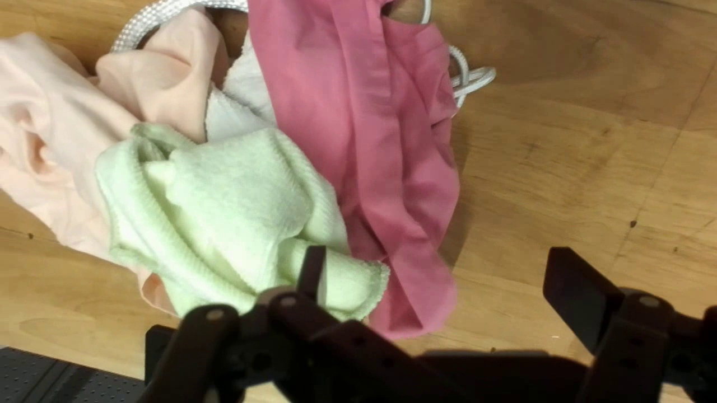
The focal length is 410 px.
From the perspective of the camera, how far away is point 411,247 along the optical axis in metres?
0.25

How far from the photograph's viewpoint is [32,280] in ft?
1.38

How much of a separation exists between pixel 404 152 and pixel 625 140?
0.18m

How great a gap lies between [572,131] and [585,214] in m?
0.07

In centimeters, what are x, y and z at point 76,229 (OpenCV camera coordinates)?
(-24.7, 2.2, 35.9)

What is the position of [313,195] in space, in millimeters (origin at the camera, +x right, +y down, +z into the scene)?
(-23, -4, 202)

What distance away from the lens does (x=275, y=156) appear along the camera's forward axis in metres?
0.20

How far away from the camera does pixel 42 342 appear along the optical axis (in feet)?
1.47

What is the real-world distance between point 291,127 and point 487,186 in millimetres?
174

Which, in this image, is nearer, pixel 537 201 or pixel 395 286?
pixel 395 286

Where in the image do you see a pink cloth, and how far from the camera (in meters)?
(358, 139), 0.242 meters

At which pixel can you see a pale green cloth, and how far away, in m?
[234,206], 0.183 m

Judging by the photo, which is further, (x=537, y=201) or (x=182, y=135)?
(x=537, y=201)

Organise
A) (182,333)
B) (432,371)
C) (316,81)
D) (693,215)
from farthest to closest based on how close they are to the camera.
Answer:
(693,215) > (316,81) > (182,333) > (432,371)

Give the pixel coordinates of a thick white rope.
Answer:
[142,26]

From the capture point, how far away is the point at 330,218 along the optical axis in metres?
0.20

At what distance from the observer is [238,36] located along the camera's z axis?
30.9 centimetres

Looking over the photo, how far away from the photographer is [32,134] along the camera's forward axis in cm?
30.5

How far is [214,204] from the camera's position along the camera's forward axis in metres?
0.18

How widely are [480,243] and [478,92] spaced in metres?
0.13
